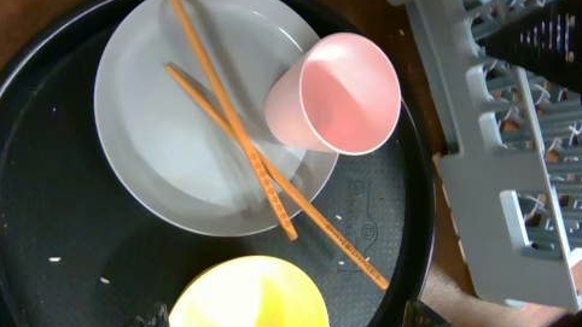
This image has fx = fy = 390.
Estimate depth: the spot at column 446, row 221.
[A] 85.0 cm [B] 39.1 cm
B

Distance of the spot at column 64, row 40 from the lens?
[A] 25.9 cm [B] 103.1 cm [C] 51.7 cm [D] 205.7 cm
A

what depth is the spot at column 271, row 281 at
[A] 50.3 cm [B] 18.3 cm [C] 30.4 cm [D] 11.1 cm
C

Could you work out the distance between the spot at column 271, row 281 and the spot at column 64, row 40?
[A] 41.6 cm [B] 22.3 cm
B

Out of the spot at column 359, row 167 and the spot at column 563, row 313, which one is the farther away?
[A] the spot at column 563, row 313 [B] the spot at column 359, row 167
A

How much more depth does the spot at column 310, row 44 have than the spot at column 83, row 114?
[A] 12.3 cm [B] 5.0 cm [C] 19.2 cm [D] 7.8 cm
B

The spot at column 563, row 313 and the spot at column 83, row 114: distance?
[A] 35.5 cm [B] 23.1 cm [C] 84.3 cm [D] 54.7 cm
D

